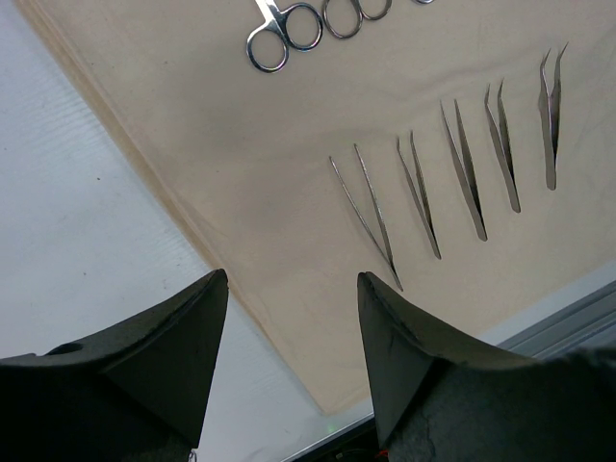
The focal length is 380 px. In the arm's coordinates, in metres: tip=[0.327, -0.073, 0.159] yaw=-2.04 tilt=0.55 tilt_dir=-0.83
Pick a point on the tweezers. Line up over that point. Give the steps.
Tweezers: at (388, 255)
Going straight down, the gripper lands at: (261, 188)
Error right in the image ≈ 0.106 m
Error up in the image ≈ -0.066 m
Image right, in the arm's axes = (cos(yaw), sin(yaw)) = (cos(-2.04), sin(-2.04)) = (-0.452, -0.892)
Image up, in the arm's axes = (-sin(yaw), cos(yaw)) = (0.892, -0.452)
Move = error right × image right + error up × image up = 0.106 × (-0.452, -0.892) + (-0.066) × (0.892, -0.452) = (-0.107, -0.065) m
Goal = tip + move = (0.327, -0.073) + (-0.107, -0.065) = (0.220, -0.138) m
Distance to move = √((-0.107)² + (-0.065)²) = 0.125 m
Already lined up (within 0.02 m)? 0.125 ≥ 0.02, so no
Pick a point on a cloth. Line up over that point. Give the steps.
Cloth: at (229, 141)
Going straight down, the gripper lands at: (261, 188)
Error right in the image ≈ -0.021 m
Error up in the image ≈ 0.034 m
Image right, in the arm's axes = (cos(yaw), sin(yaw)) = (cos(-2.04), sin(-2.04)) = (-0.452, -0.892)
Image up, in the arm's axes = (-sin(yaw), cos(yaw)) = (0.892, -0.452)
Move = error right × image right + error up × image up = -0.021 × (-0.452, -0.892) + 0.034 × (0.892, -0.452) = (0.040, 0.003) m
Goal = tip + move = (0.327, -0.073) + (0.040, 0.003) = (0.367, -0.070) m
Distance to move = √(0.040² + 0.003²) = 0.040 m
Already lined up (within 0.02 m)? 0.040 ≥ 0.02, so no
